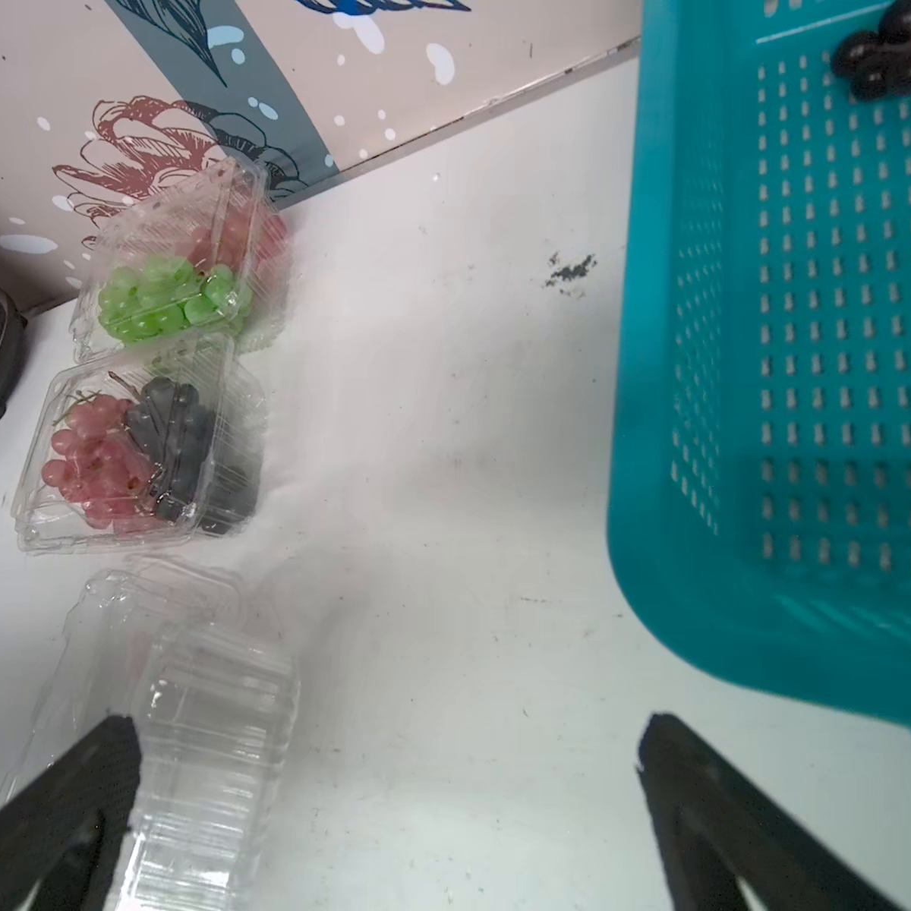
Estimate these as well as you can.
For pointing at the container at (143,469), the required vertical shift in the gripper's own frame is down.
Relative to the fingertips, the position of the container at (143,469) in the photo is higher.
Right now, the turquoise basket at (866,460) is 8.7 inches from the gripper tips.
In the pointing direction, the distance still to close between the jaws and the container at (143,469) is 9.2 inches.
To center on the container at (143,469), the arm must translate left.
